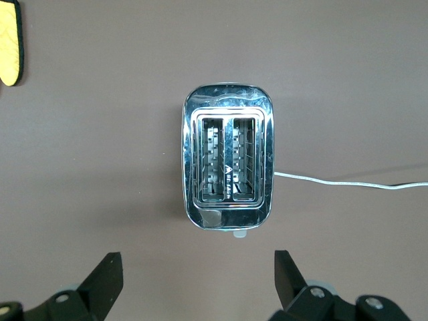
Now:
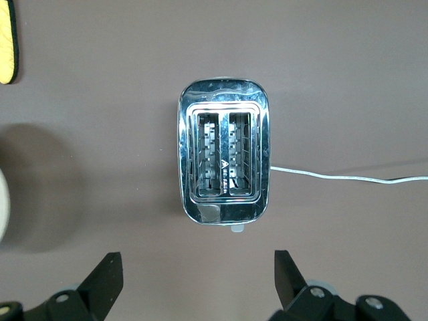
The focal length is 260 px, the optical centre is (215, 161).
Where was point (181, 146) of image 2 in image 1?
[185, 150]
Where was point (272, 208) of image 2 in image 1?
[275, 214]
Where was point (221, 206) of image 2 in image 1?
[223, 211]
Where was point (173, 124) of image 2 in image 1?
[177, 128]
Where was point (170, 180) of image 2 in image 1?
[172, 184]
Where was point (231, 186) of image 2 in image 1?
[234, 191]
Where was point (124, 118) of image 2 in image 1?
[128, 121]
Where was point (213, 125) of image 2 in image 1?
[217, 130]
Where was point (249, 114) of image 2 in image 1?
[253, 119]
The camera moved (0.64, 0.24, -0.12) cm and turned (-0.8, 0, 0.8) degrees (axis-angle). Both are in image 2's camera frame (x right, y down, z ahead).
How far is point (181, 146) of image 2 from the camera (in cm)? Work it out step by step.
In image 1: (185, 150)
Lens distortion: small
Without the rotation = (185, 150) rotated by (0.8, 0, -0.8) degrees = (185, 147)
Parallax in x = 185 - 181 = 4 px, too small to triangulate
Depth by eye ≈ 42.9 cm
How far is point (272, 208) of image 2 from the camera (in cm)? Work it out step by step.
In image 1: (275, 214)
Lens distortion: small
Without the rotation = (275, 214) rotated by (0.8, 0, -0.8) degrees = (276, 209)
Parallax in x = 276 - 272 = 4 px, too small to triangulate
Depth by eye ≈ 62.8 cm
